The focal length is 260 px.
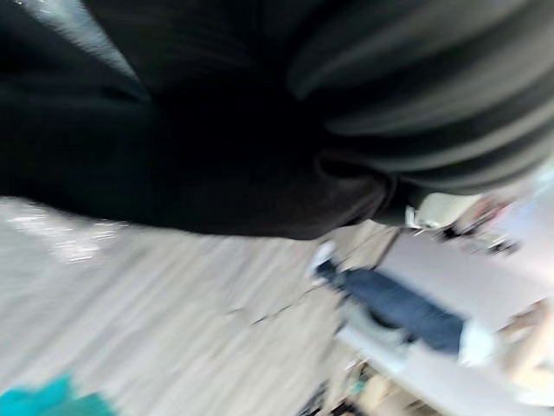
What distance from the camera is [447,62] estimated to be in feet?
0.167

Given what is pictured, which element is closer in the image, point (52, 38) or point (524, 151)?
point (524, 151)

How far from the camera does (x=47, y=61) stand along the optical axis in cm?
12.0

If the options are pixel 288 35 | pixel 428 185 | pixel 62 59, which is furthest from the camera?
pixel 62 59

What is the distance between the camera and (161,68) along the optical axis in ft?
0.268

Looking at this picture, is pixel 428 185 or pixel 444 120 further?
pixel 428 185

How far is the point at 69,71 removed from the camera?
0.121 meters

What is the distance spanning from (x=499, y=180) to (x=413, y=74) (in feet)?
0.136

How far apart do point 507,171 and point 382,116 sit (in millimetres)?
36

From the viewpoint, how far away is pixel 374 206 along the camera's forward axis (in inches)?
4.45

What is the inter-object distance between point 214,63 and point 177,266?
920mm

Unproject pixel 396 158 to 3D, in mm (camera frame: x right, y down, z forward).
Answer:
(33, -17, 77)

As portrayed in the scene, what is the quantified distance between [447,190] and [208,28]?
8.3cm

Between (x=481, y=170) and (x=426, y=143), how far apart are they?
1.7 cm

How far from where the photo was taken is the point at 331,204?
0.098 metres

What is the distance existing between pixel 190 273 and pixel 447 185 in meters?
0.963

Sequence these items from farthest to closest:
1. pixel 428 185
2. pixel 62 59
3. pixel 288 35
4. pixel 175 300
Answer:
pixel 175 300, pixel 62 59, pixel 428 185, pixel 288 35

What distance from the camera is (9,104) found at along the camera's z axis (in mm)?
109

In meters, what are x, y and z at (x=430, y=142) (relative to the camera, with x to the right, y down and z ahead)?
(0.038, -0.019, 0.068)

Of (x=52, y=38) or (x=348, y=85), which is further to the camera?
(x=52, y=38)

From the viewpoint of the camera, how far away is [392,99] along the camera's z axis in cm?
6.3

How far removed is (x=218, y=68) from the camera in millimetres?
79

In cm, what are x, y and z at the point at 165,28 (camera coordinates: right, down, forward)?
(-3.2, -5.0, 7.0)
